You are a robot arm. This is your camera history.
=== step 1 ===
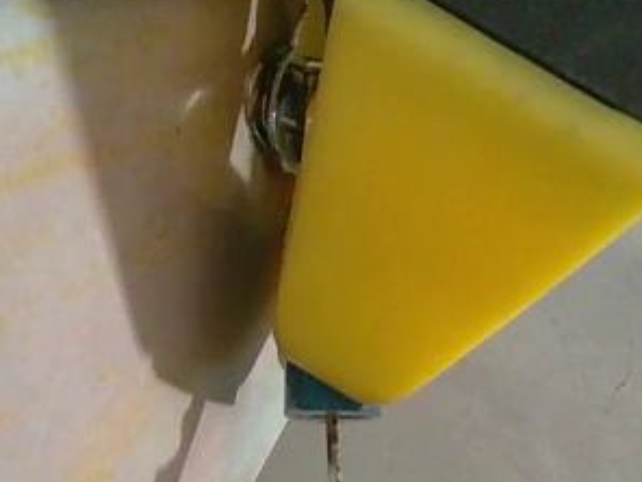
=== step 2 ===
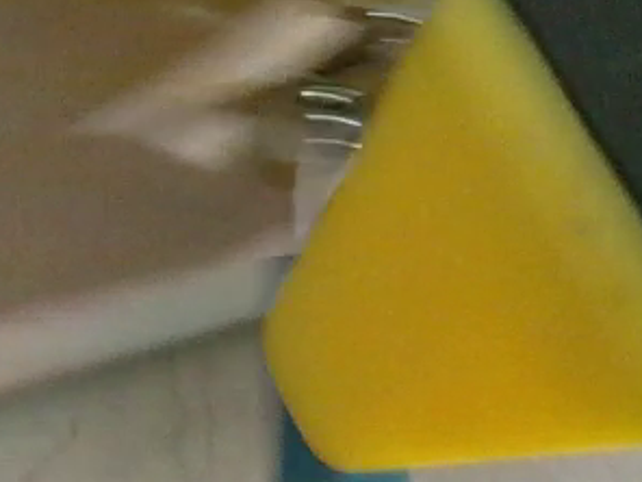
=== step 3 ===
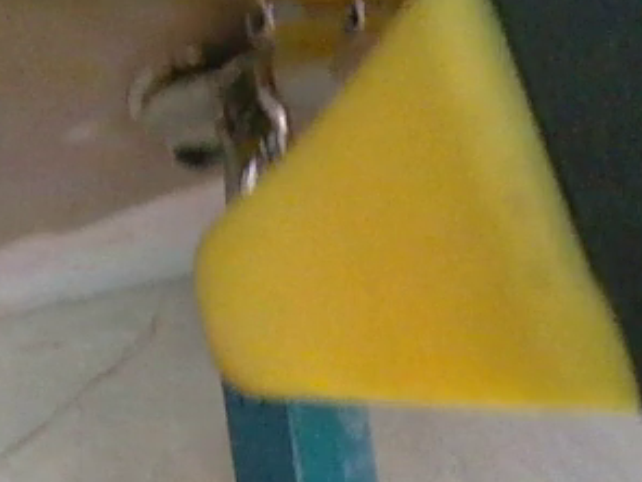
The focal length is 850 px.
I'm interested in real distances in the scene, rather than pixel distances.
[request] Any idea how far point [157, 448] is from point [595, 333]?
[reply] 0.085 m
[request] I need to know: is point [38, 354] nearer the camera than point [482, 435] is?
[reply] Yes
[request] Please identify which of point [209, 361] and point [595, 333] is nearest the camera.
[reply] Point [595, 333]
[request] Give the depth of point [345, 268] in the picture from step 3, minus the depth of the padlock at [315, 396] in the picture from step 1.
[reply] -0.031 m
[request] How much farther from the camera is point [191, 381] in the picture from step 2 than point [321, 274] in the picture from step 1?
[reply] 0.060 m
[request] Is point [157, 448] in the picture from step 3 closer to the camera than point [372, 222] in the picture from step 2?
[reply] No
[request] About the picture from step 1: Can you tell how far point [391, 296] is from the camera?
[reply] 0.084 m
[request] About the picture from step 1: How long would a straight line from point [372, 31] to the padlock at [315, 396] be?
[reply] 0.042 m
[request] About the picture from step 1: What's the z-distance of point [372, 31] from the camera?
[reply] 0.072 m
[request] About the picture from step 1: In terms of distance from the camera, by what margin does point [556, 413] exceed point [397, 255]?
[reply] 0.267 m
